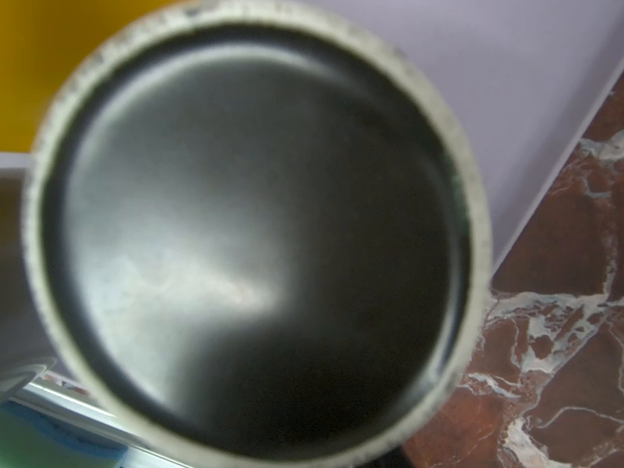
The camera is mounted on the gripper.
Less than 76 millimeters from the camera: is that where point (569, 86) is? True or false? False.
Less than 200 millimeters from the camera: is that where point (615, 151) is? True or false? True.
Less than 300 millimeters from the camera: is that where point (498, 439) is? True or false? True.
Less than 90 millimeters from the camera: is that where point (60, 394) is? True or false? False.
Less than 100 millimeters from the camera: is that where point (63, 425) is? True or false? False.
